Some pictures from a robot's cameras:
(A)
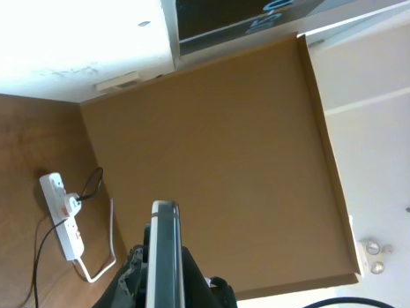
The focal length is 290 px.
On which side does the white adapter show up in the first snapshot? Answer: Left
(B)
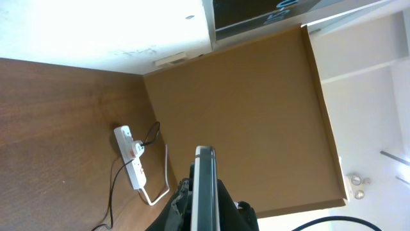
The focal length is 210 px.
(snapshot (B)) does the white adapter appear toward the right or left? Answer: Left
